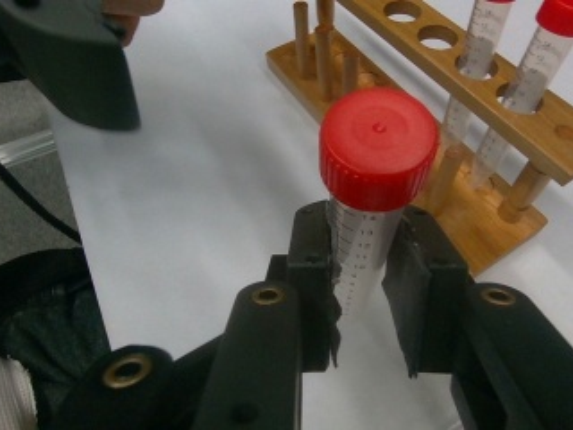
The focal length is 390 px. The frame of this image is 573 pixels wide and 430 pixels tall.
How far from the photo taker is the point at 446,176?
197 millimetres

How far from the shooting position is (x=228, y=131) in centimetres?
30.4

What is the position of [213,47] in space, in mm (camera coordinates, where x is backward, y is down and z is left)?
(-361, -153, 65)

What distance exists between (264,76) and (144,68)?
0.107 metres

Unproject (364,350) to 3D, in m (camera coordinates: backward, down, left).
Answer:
(-0.210, 0.074, -0.043)

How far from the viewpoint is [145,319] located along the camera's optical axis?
0.759ft

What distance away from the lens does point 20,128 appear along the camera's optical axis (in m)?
1.283

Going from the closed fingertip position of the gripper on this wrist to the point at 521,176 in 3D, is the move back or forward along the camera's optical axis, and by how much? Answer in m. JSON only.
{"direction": "forward", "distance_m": 0.085}

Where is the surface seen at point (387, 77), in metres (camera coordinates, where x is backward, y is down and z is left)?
(-0.296, -0.107, -0.079)

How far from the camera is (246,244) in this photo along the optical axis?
25.1 cm

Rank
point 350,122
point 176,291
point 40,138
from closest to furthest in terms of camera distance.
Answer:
point 350,122
point 176,291
point 40,138

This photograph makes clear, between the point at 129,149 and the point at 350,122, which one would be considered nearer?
the point at 350,122

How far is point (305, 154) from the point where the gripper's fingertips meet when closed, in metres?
0.182

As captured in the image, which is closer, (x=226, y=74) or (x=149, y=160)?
(x=149, y=160)

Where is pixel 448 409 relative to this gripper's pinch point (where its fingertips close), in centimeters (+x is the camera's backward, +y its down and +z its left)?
(-8.0, 9.3, -6.3)

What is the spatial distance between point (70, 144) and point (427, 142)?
0.317 meters

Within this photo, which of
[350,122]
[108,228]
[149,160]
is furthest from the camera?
[149,160]

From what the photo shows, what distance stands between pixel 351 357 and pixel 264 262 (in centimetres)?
7.7

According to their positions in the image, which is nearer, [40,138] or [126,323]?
[126,323]

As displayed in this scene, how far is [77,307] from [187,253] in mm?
128

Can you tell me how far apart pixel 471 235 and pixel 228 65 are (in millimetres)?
248

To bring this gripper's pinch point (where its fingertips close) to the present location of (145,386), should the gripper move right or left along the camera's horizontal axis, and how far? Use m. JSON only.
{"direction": "left", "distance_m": 0.038}

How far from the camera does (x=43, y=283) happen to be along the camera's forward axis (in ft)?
1.045

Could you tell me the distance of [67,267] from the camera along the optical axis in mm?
332

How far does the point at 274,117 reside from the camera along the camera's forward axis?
0.308 m

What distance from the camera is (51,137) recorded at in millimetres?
1233

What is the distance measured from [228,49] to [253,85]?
5.5cm
